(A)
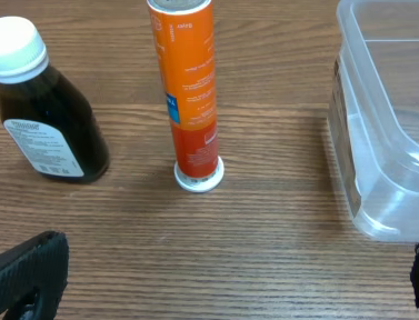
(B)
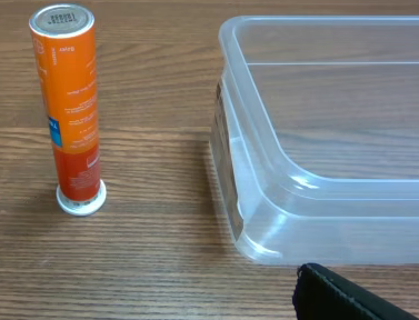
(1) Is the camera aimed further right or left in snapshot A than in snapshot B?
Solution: left
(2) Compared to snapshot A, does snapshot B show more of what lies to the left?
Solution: no
